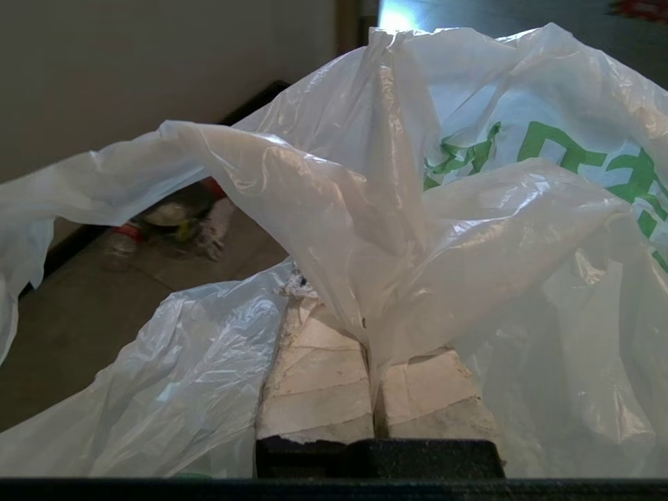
**Question:** Estimate the distance from the camera to the spot at pixel (38, 103).
**Answer:** Looks like 112.1 cm.

**Question:** Check whether the distance from the camera to the spot at pixel (195, 209) exceeds 50 cm. True or false?
**Answer:** true

**Question:** Which of the spot at pixel (227, 269) or the spot at pixel (85, 89) is the shorter distance from the camera?
**Answer:** That would be the spot at pixel (227, 269).

